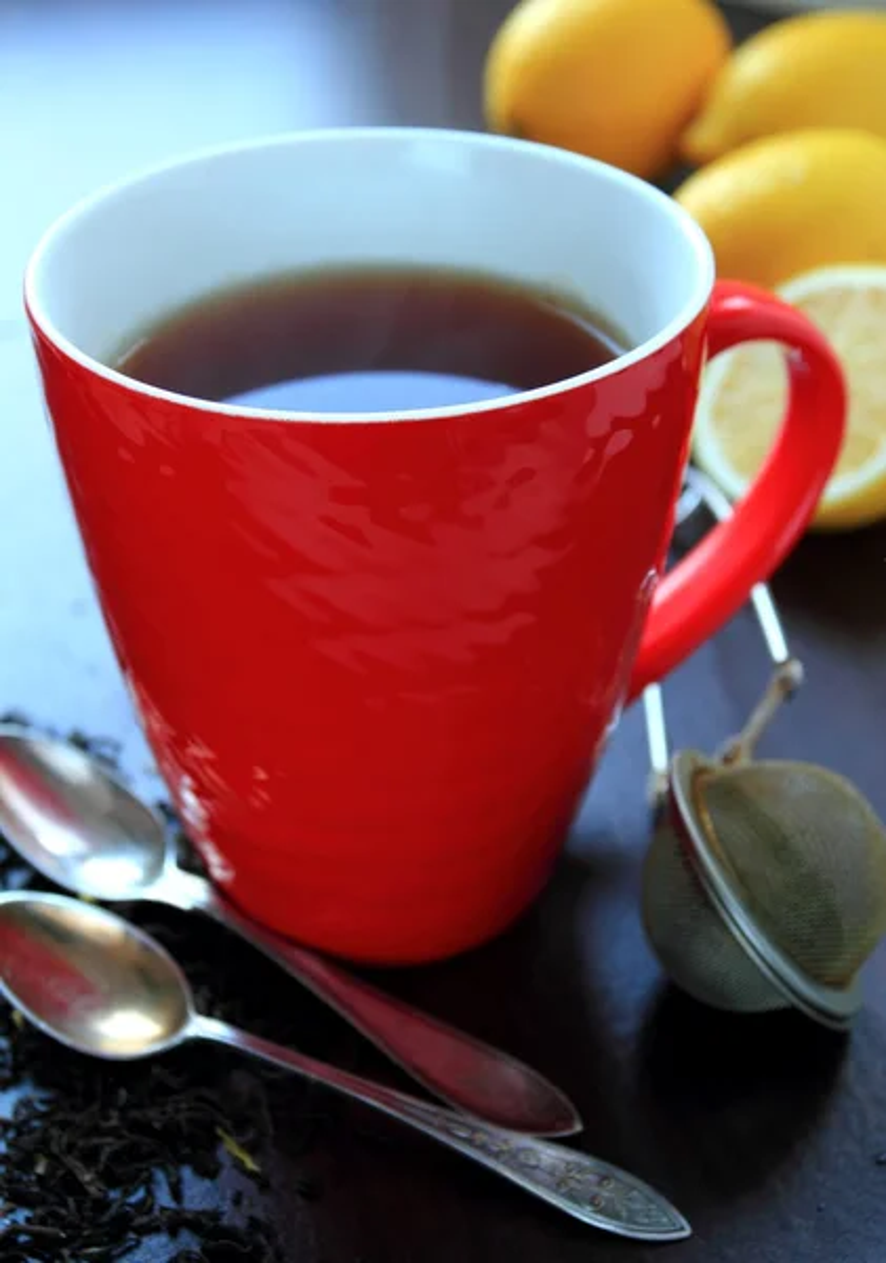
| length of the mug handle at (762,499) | 0.065 m |
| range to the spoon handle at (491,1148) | 0.287 m |
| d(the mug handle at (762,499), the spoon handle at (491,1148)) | 0.110 m |
